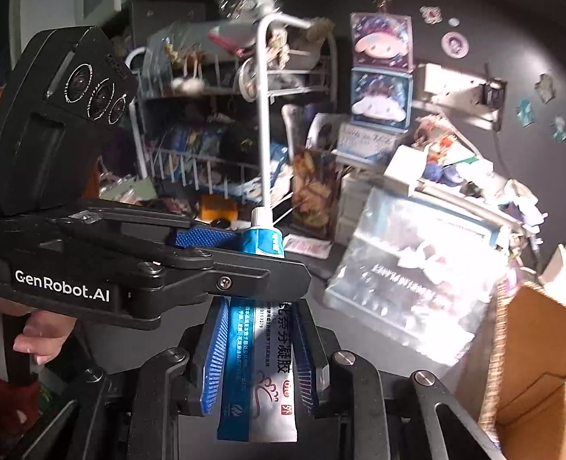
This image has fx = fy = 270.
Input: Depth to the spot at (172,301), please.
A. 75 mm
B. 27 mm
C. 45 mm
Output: A
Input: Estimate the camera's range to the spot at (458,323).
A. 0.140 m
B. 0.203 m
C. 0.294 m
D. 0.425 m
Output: C
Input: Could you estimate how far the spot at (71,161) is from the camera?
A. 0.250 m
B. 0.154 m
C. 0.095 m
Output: C
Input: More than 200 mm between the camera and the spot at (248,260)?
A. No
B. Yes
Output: A
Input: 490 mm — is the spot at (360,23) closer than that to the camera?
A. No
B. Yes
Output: B
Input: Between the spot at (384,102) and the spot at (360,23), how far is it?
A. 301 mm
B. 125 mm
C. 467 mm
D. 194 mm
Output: B
